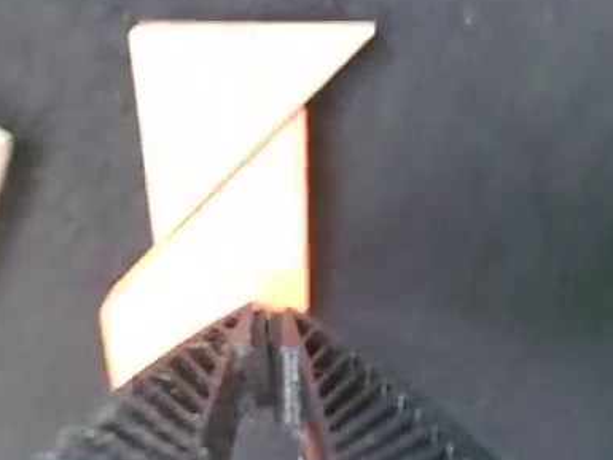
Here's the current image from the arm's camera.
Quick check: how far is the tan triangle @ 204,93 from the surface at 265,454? 79 mm
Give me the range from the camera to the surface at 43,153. 125 mm
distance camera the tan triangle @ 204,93 113 mm
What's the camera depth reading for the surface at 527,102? 117 mm
